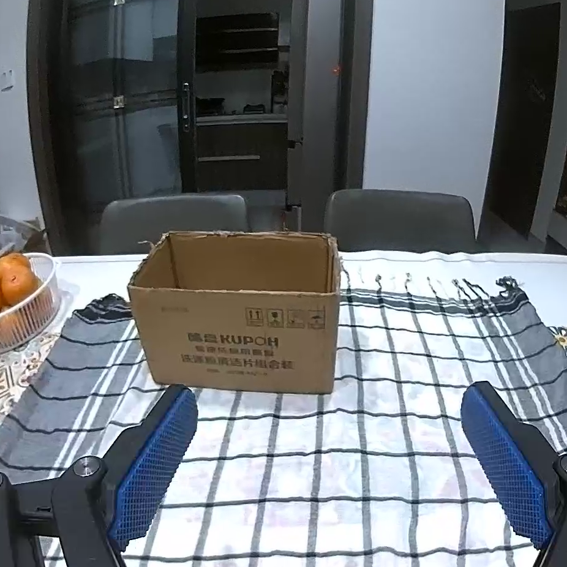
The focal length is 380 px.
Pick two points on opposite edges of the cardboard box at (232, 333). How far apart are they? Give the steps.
Physical span ≈ 20.3 cm
Edge pixels: (230, 389), (236, 233)
Apparent span = sqrt((236 - 230)^2 + (389 - 233)^2) = 156 px
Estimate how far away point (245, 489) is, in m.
0.328
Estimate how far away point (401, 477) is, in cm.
34.7
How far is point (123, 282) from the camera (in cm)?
66.3
